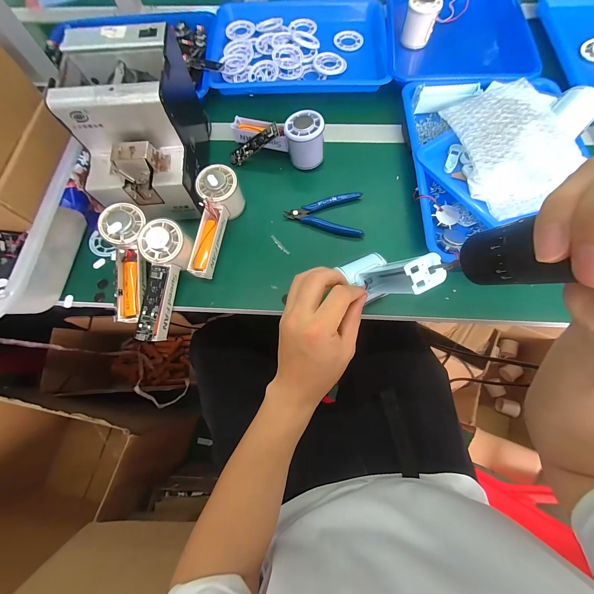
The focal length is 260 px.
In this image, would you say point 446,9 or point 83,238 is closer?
point 83,238

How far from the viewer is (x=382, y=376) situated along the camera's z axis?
44.6 centimetres

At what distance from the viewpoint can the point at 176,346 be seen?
40.66 inches

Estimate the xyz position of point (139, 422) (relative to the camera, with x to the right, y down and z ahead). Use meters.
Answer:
(-0.461, 0.368, 0.768)

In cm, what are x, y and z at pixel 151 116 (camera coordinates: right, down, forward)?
(-16.5, -20.4, 29.6)

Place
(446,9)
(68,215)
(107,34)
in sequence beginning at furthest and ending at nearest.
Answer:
(446,9) → (68,215) → (107,34)

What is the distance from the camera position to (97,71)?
31.8 centimetres

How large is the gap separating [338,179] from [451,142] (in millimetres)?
179

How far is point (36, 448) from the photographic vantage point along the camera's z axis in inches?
35.10

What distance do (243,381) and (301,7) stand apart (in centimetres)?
79.7

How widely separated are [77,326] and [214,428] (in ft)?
2.376

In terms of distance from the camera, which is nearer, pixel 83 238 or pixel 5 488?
pixel 83 238

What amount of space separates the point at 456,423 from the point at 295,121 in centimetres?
54.1

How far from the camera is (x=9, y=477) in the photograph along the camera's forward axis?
2.711 feet

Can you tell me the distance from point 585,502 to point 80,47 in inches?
26.80

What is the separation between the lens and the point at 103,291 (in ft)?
1.206

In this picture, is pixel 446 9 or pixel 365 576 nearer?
pixel 365 576

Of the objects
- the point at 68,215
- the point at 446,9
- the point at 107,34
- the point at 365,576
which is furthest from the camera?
the point at 446,9

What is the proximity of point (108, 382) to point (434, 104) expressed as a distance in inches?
50.79

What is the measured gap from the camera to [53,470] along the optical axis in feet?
3.044

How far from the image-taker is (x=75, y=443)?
98.8cm

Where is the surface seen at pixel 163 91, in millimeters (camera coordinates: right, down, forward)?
(-147, -225, 287)

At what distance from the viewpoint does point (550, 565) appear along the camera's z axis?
20.2 centimetres
